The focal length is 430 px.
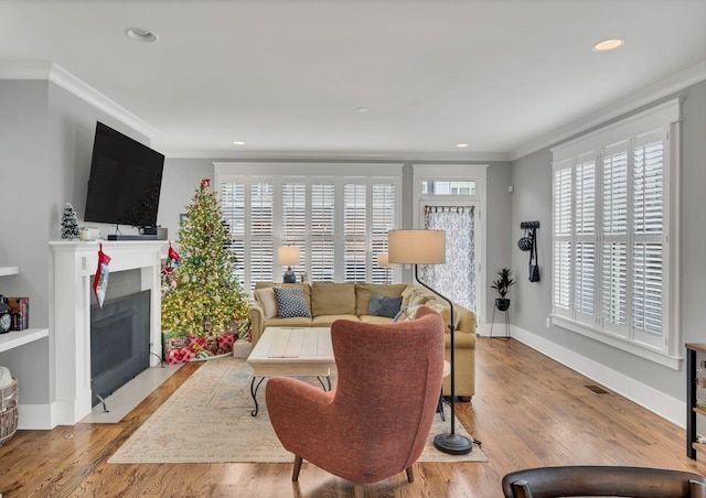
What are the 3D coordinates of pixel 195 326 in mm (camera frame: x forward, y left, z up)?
(5375, 1968, -974)

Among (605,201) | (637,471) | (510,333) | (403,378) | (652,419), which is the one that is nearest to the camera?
(637,471)

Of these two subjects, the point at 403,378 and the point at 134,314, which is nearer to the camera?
the point at 403,378

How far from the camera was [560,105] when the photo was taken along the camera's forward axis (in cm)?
419

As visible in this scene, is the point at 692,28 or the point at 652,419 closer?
the point at 692,28

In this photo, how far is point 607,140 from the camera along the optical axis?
4340mm

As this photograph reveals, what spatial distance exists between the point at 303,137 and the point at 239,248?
2056 millimetres

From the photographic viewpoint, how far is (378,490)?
2.49 m

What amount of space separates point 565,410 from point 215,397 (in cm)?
310

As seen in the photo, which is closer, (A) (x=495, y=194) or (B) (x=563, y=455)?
(B) (x=563, y=455)

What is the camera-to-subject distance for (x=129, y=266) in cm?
430

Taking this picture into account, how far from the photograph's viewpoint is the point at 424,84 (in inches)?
142

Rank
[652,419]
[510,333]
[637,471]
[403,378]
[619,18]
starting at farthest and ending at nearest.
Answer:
[510,333] > [652,419] > [619,18] > [403,378] > [637,471]

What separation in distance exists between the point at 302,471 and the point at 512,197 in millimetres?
5334

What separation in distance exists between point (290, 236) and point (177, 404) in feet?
10.7

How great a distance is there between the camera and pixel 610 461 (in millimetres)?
2801

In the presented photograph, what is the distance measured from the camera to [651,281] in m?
3.72

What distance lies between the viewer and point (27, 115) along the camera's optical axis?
10.9 ft

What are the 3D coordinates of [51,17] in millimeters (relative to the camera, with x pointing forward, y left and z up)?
(2508, 1762, 1356)

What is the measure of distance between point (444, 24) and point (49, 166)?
309 centimetres

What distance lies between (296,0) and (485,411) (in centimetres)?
337

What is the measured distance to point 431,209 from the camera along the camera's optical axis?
6.74 meters

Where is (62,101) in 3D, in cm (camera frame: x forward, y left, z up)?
(348, 236, 119)
